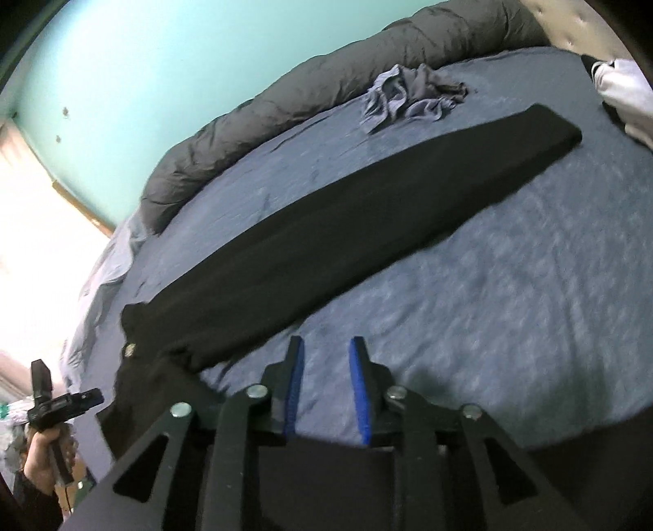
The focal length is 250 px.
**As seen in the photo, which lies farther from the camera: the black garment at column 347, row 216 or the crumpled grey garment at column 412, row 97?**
crumpled grey garment

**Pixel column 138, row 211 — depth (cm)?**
115.9

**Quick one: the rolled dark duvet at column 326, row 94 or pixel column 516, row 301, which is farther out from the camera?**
rolled dark duvet at column 326, row 94

